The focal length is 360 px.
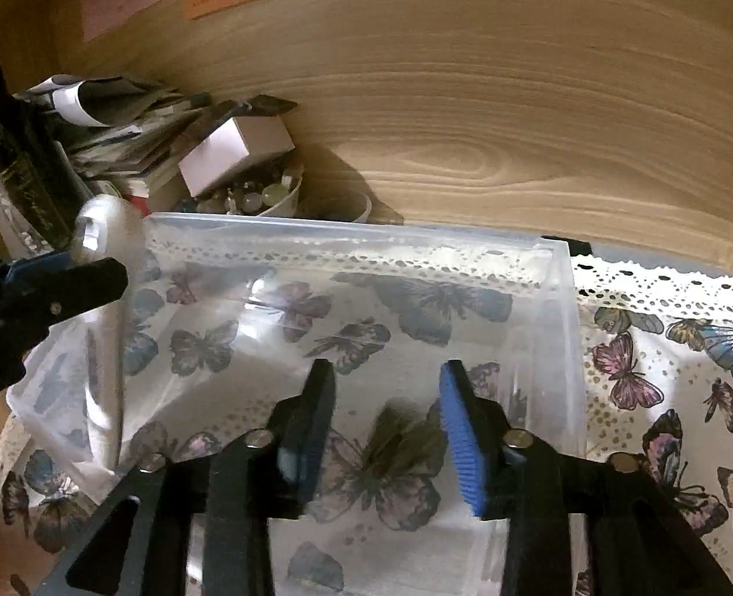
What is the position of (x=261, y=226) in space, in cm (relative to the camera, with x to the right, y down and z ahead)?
(-5.8, -3.9, 18.9)

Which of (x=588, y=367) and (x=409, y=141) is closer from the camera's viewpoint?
(x=588, y=367)

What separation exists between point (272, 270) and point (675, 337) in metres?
0.291

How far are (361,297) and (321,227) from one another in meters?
0.066

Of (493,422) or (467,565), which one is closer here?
(493,422)

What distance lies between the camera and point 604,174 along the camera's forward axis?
22.4 centimetres

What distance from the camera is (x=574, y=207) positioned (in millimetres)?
254

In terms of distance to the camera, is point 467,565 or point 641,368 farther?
point 641,368

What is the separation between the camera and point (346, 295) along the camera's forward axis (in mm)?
237

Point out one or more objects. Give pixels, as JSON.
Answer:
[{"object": "butterfly-print cloth", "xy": [715, 393]}]

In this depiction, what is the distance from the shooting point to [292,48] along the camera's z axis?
0.231m

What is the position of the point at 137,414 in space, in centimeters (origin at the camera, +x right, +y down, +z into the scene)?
(-14.5, 7.4, 18.5)

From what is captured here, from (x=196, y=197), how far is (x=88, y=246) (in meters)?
0.147

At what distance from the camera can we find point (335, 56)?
22.8 cm

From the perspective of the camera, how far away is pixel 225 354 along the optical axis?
21.4cm

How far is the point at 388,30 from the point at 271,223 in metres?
0.164

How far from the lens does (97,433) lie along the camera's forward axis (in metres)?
0.142

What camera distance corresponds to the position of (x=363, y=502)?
145 millimetres
